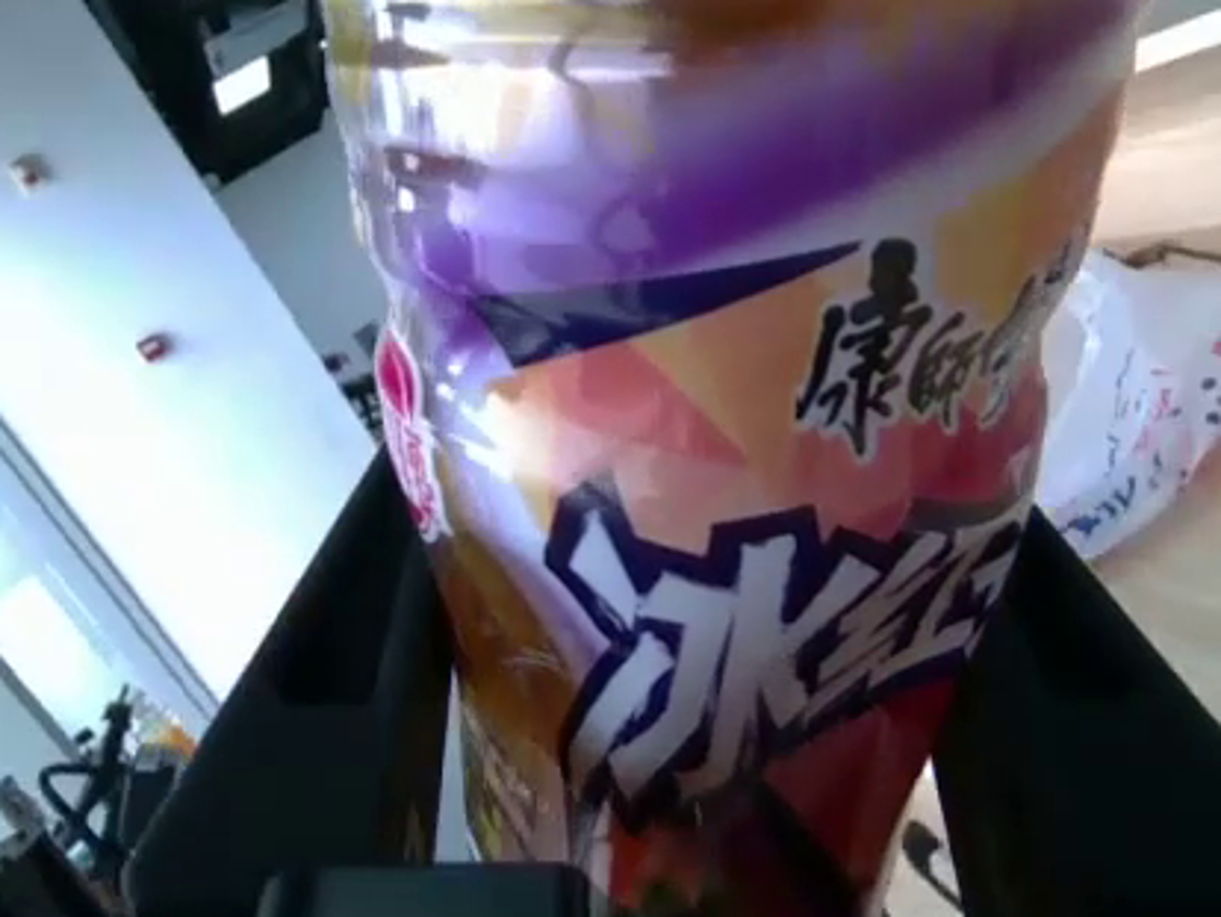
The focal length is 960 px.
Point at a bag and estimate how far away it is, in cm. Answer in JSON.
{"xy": [1148, 349], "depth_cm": 43.5}
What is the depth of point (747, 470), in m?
0.07
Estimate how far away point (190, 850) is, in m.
0.07
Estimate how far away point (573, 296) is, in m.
0.06
